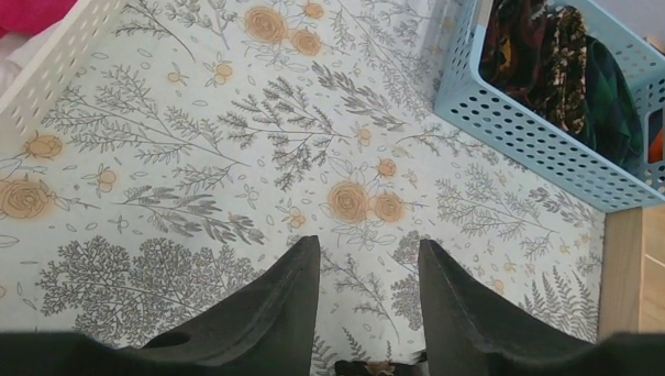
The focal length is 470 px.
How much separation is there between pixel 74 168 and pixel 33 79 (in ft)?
0.26

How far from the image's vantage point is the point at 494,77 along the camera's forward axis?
0.50 metres

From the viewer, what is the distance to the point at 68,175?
1.142 feet

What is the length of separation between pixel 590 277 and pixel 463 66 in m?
0.29

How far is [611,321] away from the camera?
0.48 m

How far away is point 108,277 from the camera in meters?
0.34

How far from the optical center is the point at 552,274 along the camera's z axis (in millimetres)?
493

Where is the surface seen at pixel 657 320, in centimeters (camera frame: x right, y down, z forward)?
(39.4, 16.1, 53.2)

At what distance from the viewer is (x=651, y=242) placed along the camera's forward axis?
56.3 centimetres

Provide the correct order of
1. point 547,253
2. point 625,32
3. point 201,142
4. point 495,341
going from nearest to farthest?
1. point 495,341
2. point 201,142
3. point 547,253
4. point 625,32

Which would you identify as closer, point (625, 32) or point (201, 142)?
point (201, 142)

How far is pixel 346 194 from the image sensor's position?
1.400 feet

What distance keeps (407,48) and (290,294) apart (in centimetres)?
44.9

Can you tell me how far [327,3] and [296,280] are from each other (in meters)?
0.43

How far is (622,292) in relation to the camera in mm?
488

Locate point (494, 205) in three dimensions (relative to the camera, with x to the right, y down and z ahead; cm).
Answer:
(17.2, 1.8, 48.9)

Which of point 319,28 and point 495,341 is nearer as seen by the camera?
point 495,341

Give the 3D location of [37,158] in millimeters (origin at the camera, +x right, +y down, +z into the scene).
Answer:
(-202, -20, 345)

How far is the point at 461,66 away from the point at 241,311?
41.5cm

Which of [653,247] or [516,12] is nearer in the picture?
[516,12]

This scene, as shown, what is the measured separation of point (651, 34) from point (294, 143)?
1.793 ft

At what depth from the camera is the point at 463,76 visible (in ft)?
1.44

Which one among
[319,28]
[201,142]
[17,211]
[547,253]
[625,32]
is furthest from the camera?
[625,32]
